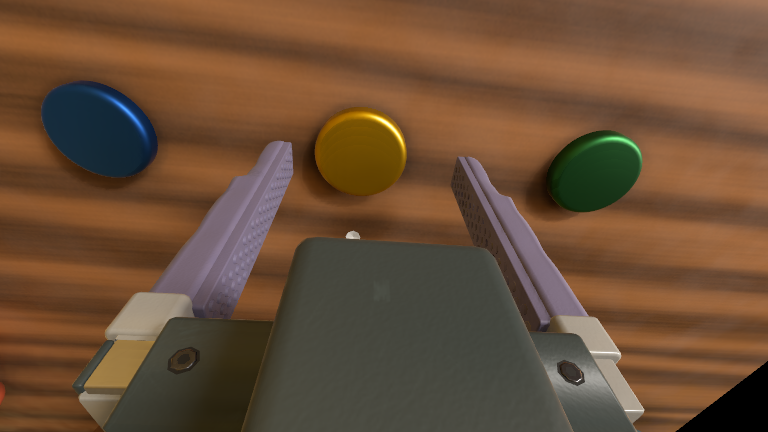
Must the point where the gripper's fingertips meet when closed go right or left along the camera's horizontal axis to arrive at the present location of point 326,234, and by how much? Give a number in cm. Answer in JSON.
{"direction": "left", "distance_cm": 3.5}

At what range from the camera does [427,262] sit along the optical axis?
0.158 feet

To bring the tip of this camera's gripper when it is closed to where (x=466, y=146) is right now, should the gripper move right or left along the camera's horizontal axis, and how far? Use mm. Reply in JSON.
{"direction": "right", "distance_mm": 53}

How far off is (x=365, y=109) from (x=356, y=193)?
0.049 meters

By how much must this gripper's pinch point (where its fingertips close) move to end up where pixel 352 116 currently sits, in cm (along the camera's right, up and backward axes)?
(-1.2, 2.6, -0.5)

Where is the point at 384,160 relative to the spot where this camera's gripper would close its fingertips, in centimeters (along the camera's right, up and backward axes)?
(0.5, 0.5, -1.9)

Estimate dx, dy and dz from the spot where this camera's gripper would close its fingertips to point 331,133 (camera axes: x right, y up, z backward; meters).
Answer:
(-0.023, 0.018, -0.009)

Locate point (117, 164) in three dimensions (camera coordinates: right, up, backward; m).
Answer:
(-0.147, 0.029, -0.183)

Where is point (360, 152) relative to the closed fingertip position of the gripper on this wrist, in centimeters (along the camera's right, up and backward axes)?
(-0.8, 0.9, -1.6)

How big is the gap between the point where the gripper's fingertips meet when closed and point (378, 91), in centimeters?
4.0

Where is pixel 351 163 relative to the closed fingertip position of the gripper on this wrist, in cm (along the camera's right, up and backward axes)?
(-1.4, 0.4, -2.0)

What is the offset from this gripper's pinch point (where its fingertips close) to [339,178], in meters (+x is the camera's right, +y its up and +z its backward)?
(-0.021, -0.004, -0.025)

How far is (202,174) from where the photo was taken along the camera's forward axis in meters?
0.198

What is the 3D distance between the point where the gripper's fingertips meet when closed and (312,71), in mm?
57

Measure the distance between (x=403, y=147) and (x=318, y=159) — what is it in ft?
0.157

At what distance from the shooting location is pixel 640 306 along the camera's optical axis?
0.276 m

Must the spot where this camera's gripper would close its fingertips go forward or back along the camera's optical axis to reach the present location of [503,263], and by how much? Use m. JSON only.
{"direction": "back", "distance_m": 0.063}

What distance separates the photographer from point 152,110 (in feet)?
0.579

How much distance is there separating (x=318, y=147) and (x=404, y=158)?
0.048 m

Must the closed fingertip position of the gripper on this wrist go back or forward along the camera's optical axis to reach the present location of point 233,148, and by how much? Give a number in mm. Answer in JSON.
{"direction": "forward", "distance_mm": 23}
